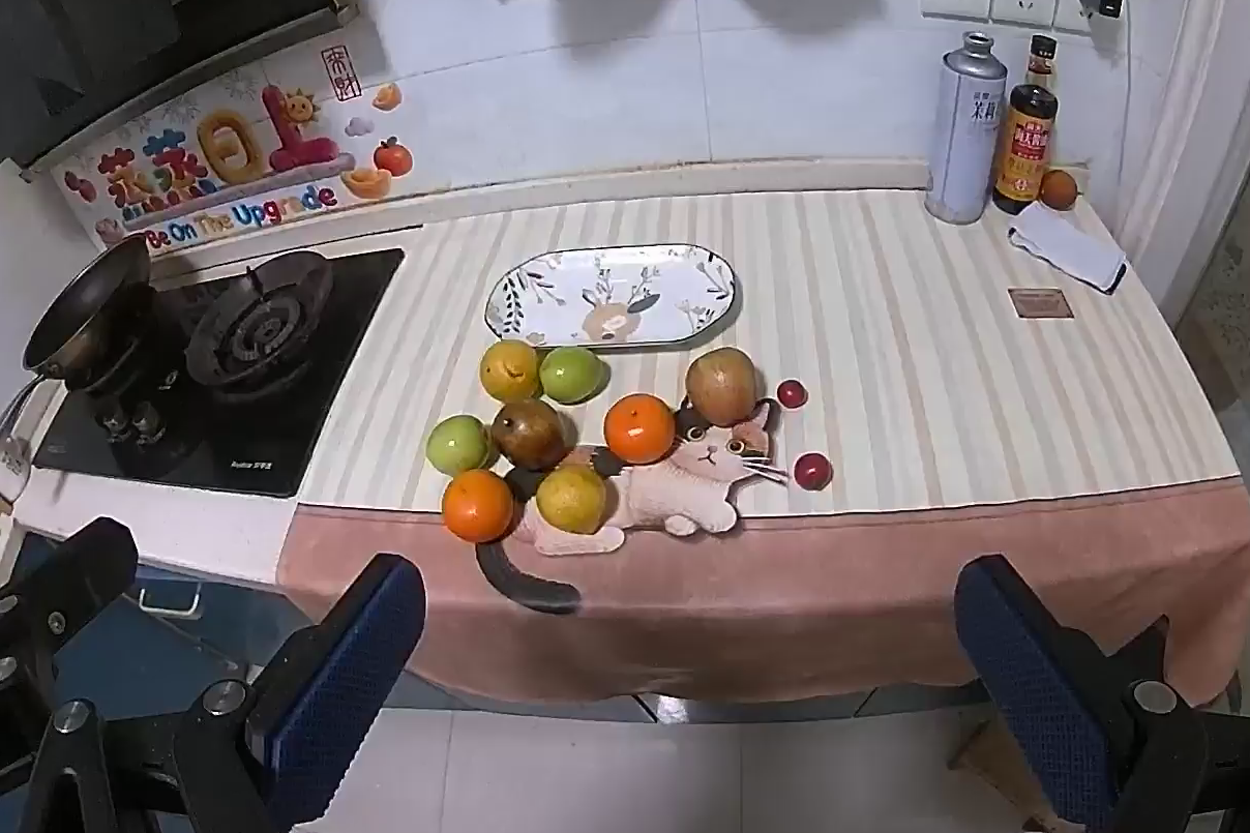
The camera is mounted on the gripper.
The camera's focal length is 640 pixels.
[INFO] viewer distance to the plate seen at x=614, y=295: 28 inches
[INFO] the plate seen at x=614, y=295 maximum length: 11 inches
